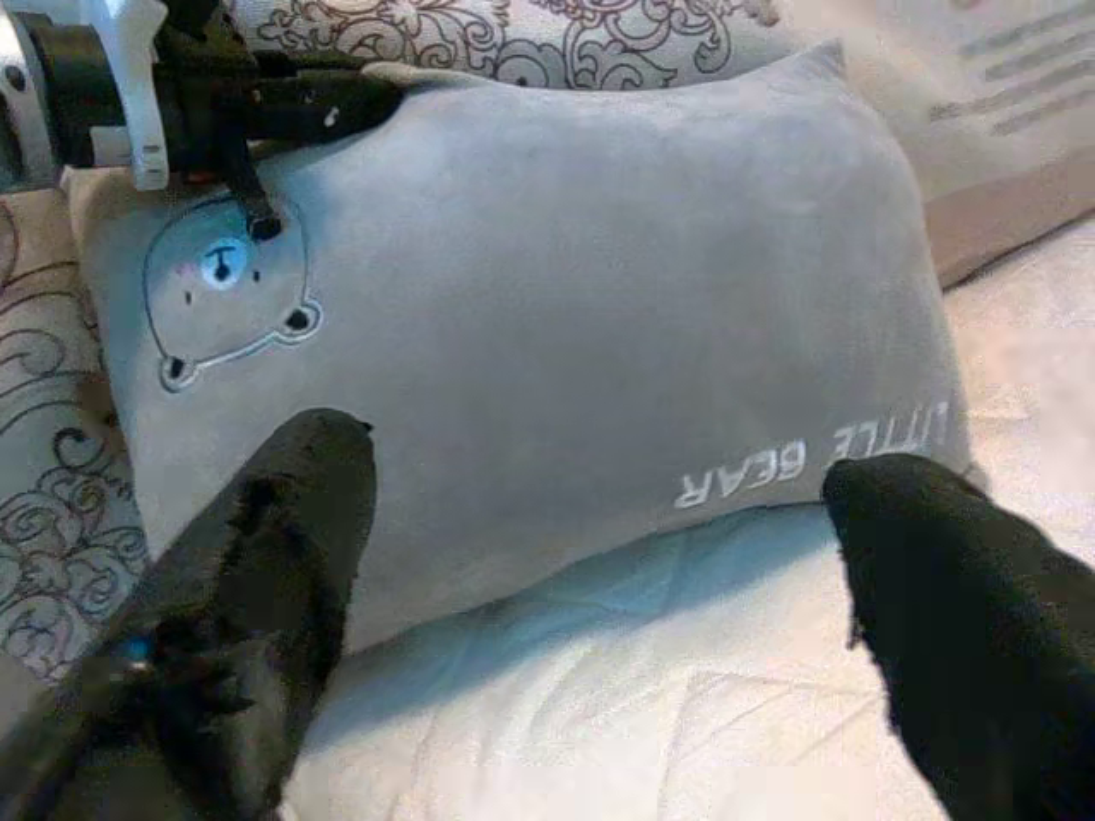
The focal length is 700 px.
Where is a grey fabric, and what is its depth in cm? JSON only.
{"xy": [613, 317], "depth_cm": 28.0}
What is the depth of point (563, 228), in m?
0.280
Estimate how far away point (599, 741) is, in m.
0.290
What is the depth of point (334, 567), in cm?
8.0
